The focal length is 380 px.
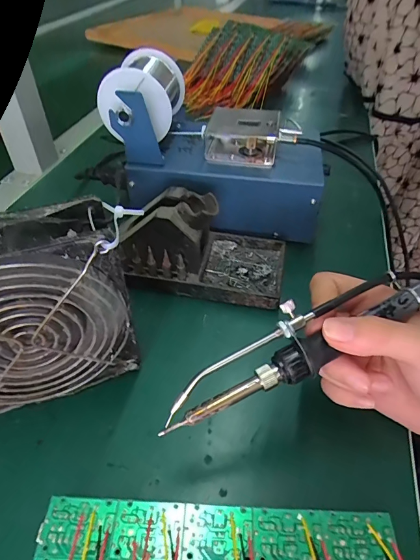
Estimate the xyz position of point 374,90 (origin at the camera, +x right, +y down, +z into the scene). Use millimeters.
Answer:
(264, -305, 613)

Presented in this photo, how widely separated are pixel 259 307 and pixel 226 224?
0.100m

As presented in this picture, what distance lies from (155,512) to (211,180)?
25.3 cm

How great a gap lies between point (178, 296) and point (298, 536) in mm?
189

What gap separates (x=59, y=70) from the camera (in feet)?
3.560

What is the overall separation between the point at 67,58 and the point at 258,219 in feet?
3.221

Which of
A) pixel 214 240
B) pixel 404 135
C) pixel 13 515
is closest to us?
pixel 13 515

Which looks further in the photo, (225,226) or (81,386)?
(225,226)

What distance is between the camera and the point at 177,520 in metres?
0.194

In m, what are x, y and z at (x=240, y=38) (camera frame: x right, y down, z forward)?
(0.055, -0.441, 0.697)

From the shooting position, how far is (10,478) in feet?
0.734

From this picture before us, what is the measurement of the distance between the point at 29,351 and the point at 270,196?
0.751 ft

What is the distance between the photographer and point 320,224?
0.387 metres

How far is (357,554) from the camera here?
18.5cm

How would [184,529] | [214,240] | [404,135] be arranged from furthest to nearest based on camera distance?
[404,135]
[214,240]
[184,529]

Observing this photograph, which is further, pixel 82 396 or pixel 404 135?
pixel 404 135

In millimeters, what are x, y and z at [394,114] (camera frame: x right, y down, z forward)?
(284, -254, 586)

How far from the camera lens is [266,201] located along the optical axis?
34.3cm

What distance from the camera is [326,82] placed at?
2.649 ft

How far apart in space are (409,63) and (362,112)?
9.2 cm

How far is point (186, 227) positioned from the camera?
29.8cm

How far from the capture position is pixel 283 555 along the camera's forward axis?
0.185 meters
